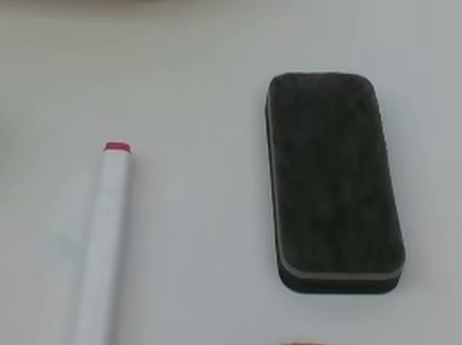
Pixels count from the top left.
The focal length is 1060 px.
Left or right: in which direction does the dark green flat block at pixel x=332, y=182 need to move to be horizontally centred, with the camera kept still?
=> left
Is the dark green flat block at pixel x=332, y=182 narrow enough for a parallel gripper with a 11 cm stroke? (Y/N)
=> Y
